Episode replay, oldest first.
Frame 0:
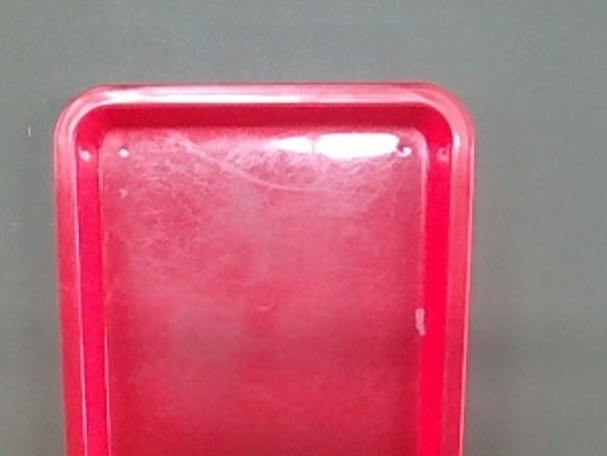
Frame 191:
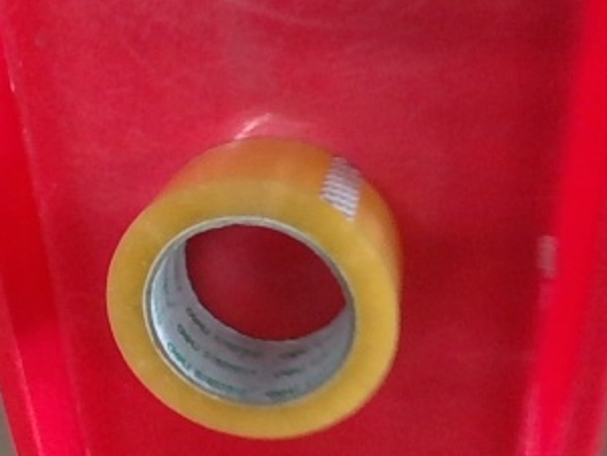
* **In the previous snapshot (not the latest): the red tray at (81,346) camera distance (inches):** 20.0
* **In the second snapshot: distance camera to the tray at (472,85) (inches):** 11.8
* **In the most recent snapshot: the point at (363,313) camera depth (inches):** 11.2
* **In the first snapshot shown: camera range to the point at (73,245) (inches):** 19.7
